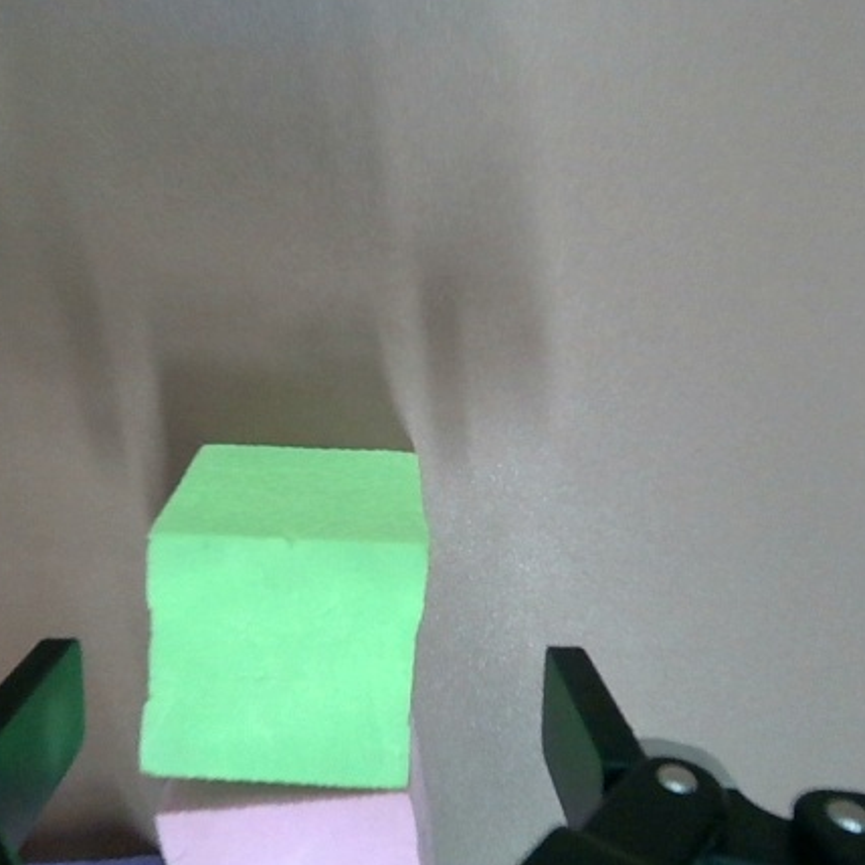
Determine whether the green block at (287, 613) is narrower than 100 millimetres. Yep.
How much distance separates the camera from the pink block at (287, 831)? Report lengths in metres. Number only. 0.171
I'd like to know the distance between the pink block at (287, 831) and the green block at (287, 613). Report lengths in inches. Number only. 2.2
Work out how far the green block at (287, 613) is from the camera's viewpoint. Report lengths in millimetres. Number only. 154
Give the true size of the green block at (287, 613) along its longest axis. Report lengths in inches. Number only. 3.2
